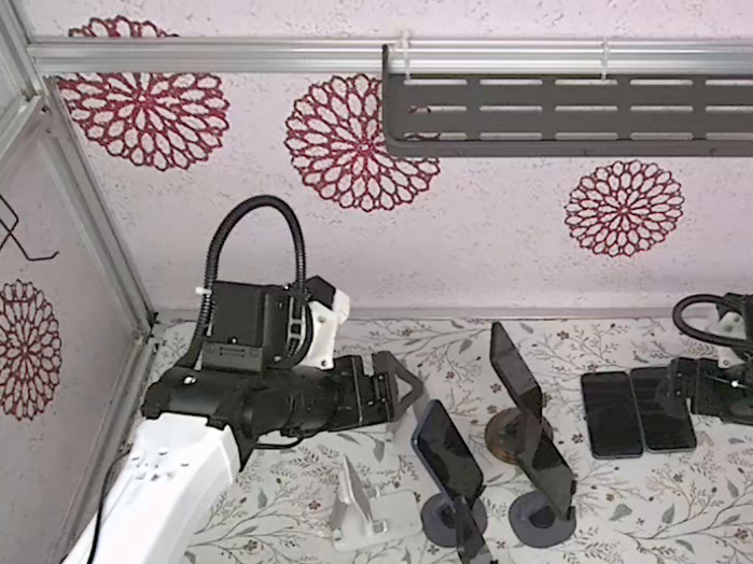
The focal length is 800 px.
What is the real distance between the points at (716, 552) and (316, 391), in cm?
55.0
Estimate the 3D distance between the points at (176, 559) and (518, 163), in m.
0.758
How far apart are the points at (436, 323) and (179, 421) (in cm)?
69.4
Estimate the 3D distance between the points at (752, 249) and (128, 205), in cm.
90.6
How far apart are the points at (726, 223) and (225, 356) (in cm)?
80.4
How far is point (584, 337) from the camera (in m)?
1.214
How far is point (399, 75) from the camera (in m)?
0.951
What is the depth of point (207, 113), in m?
1.018
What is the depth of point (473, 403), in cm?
113.5
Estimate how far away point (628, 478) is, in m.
1.051
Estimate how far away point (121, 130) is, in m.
1.038
